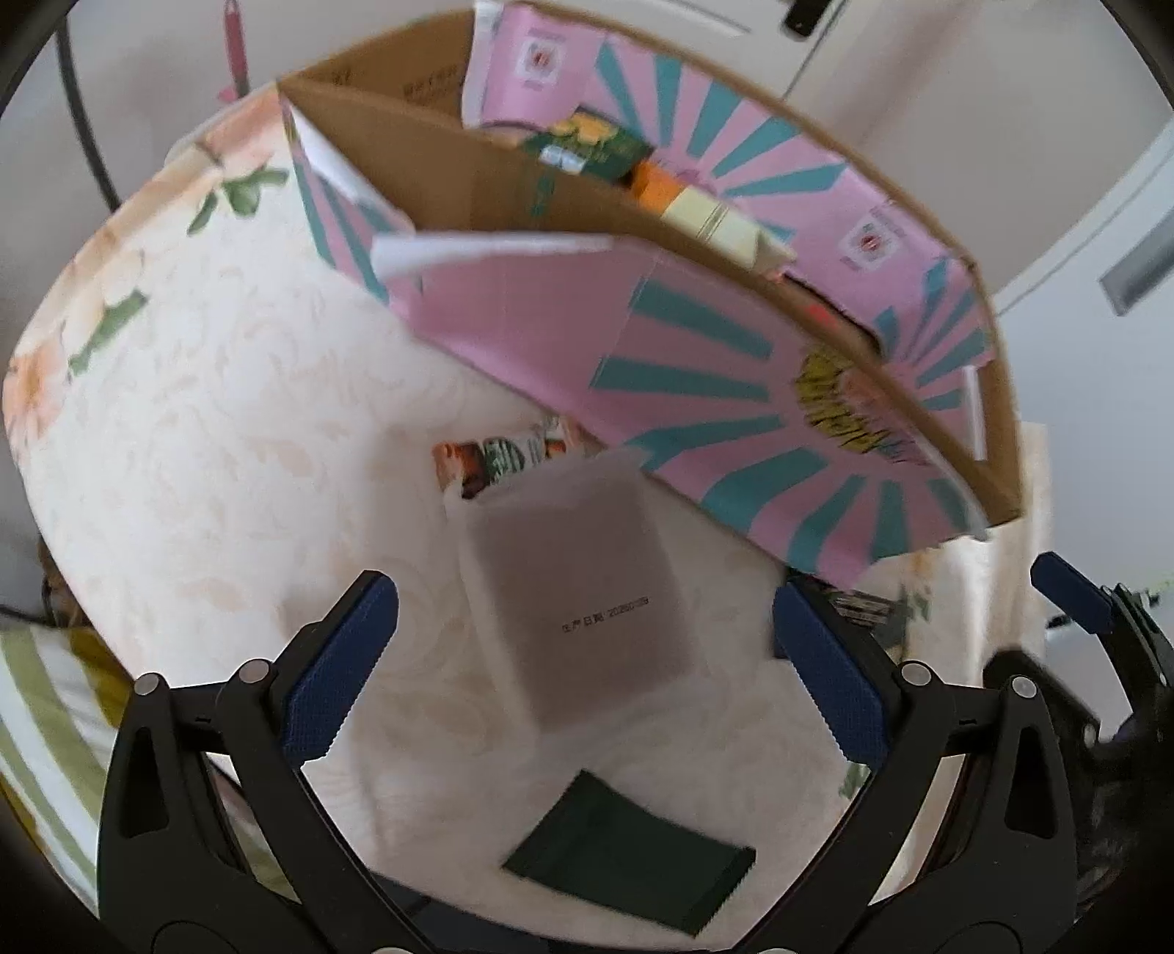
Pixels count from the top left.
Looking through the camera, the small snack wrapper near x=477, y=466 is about 16.1 centimeters away.
